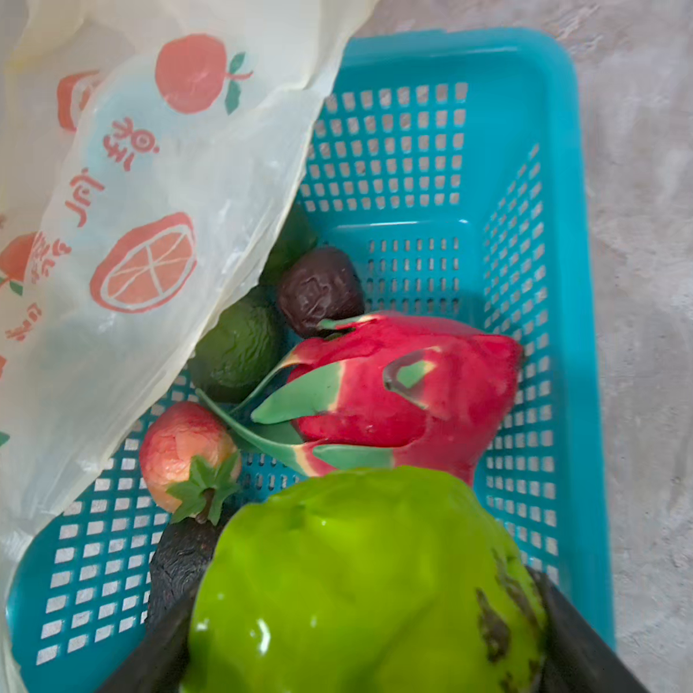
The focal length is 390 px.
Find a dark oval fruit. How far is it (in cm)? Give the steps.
Location: (321, 287)
Edges: (280, 309), (356, 273)
Apparent size = √((356 − 280)² + (309 − 273)²) = 84 px
Actual size ≈ 5.1 cm
Depth = focal length × actual size ÷ apparent size = 390 × 5.1 ÷ 84 = 23.7 cm
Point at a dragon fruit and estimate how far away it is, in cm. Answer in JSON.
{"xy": [398, 393], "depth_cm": 16.9}
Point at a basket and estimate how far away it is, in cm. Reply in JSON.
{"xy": [444, 189], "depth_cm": 26.2}
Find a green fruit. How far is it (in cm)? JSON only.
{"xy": [237, 354], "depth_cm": 24.0}
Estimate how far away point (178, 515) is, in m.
0.20
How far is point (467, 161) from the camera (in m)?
0.24
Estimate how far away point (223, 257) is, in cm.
15.7
